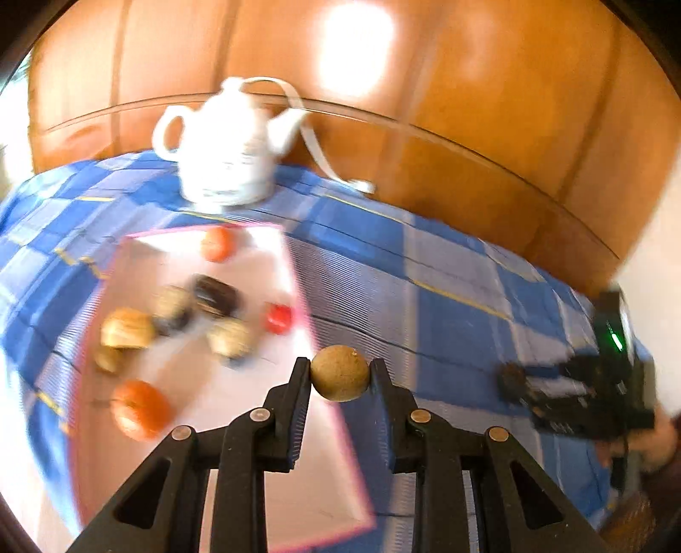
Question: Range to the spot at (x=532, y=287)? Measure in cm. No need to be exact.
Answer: 41 cm.

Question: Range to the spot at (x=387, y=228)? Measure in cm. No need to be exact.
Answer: 40 cm.

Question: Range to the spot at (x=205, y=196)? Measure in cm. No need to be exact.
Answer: 31 cm.

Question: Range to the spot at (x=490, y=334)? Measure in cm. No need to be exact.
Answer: 29 cm.

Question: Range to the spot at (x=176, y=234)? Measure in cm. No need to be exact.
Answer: 24 cm.

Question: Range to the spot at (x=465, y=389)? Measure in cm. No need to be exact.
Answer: 22 cm.

